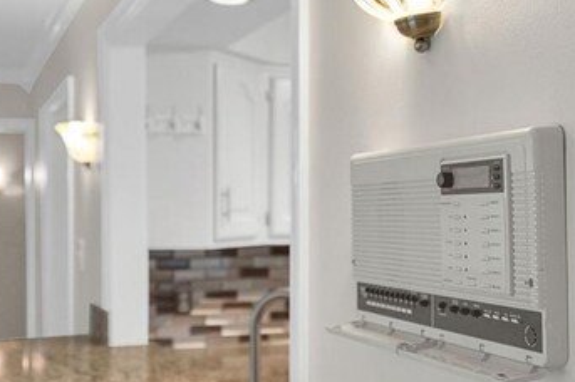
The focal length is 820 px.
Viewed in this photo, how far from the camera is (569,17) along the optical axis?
74 cm

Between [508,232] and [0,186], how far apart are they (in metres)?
6.24

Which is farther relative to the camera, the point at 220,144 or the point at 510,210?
the point at 220,144

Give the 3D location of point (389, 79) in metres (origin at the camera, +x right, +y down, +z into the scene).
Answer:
(0.13, -0.14, 1.03)

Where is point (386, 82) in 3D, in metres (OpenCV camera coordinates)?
(0.12, -0.13, 1.03)

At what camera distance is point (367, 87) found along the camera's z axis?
108 centimetres

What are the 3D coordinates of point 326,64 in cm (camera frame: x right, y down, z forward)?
(6, -18, 120)

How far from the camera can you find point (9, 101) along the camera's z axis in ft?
18.4

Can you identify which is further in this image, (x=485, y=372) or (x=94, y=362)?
(x=94, y=362)

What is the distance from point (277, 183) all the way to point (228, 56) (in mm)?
646

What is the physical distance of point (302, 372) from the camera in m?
1.27

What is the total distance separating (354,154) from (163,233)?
2.70 meters

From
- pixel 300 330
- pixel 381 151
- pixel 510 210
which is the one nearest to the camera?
pixel 510 210

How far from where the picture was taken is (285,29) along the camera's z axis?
3.74 metres

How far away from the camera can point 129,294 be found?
286 centimetres

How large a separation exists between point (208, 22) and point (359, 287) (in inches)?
94.3

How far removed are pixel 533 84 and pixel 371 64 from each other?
0.32 m

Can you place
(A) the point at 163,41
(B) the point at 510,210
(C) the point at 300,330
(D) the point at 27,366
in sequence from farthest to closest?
1. (A) the point at 163,41
2. (D) the point at 27,366
3. (C) the point at 300,330
4. (B) the point at 510,210

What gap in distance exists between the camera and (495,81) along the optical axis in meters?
0.83

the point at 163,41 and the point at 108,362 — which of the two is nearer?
the point at 108,362

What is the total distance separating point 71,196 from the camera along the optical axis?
3.64m

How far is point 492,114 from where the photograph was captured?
837 millimetres

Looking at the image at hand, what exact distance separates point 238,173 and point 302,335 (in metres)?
2.63
